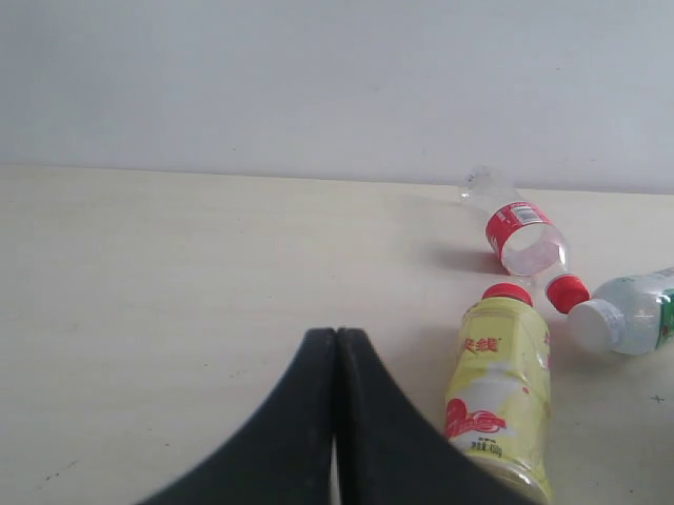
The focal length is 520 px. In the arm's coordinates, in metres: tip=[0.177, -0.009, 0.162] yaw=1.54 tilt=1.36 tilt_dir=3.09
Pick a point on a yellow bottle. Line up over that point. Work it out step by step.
Yellow bottle: at (500, 389)
Where the gripper would land: below the picture
Error right in the picture ≈ 0.109 m
Error up in the picture ≈ 0.124 m
Picture right, in the arm's axes = (cos(yaw), sin(yaw)) = (cos(1.54), sin(1.54)) = (0.031, 1.000)
Picture up, in the arm's axes = (-sin(yaw), cos(yaw)) = (-1.000, 0.031)
Move = error right × picture right + error up × picture up = 0.109 × (0.031, 1.000) + 0.124 × (-1.000, 0.031) = (-0.121, 0.113) m
Goal = tip + move = (0.177, -0.009) + (-0.121, 0.113) = (0.056, 0.104) m
Distance to move = √((-0.121)² + 0.113²) = 0.166 m
Lined up before the move (within 0.02 m)? 0.166 ≥ 0.02, so no
